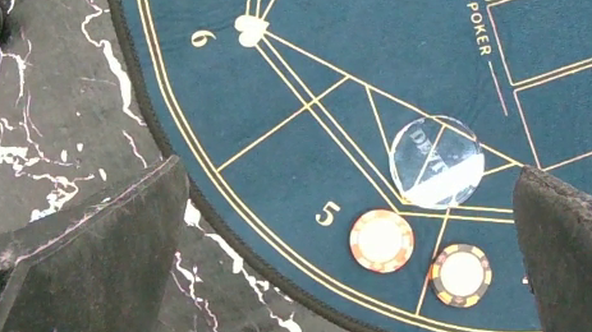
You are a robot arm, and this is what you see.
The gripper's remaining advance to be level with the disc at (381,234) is 3 inches.
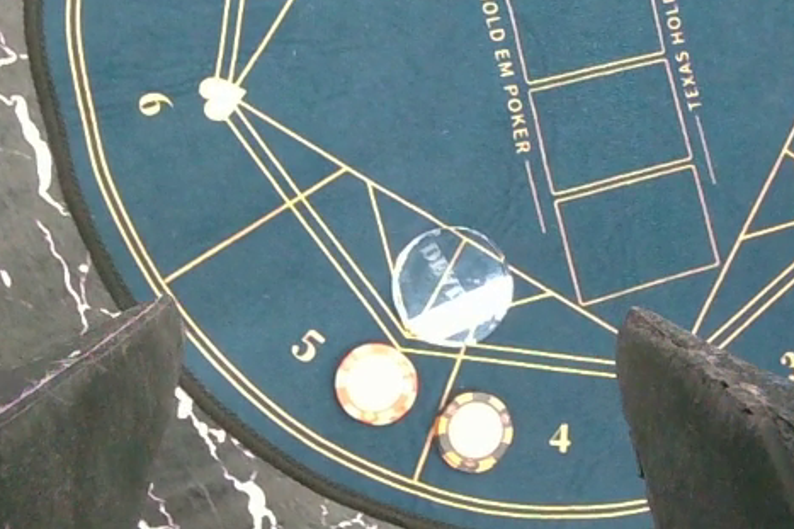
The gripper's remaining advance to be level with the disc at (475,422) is 3 inches.
